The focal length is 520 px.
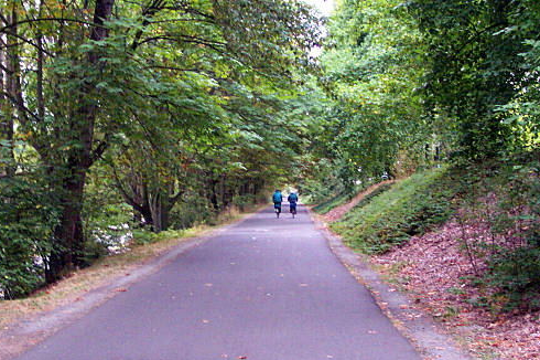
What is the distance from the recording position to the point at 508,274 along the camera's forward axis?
703cm

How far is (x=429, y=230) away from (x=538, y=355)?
921 centimetres

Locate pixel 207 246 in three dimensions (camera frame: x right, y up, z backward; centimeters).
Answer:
(-196, -210, -1640)

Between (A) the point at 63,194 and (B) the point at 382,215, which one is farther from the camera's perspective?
(B) the point at 382,215

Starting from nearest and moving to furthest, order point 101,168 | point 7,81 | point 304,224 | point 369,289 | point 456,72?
point 369,289, point 456,72, point 7,81, point 101,168, point 304,224

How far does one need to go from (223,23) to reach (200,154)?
239 inches

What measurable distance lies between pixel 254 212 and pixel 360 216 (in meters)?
24.0

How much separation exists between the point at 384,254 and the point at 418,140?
12.1 meters

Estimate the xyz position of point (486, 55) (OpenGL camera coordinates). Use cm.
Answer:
(393, 225, -971)

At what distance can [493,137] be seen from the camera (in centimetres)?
1206

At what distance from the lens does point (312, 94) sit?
21432 mm

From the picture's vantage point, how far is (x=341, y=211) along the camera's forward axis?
31.5 meters

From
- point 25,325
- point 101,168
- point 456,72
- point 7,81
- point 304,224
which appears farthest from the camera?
point 304,224

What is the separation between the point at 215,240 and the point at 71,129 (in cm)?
872

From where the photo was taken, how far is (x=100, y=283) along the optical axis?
977cm

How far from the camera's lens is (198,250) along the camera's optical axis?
1551 centimetres

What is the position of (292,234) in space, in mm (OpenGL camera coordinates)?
(877, -2133, -20465)

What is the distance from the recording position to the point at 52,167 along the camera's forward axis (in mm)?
11087

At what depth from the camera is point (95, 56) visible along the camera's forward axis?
11229 millimetres

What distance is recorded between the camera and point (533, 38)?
7.84 metres

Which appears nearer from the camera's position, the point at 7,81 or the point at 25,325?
the point at 25,325

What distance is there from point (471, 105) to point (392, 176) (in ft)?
60.1

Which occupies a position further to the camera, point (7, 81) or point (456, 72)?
point (7, 81)
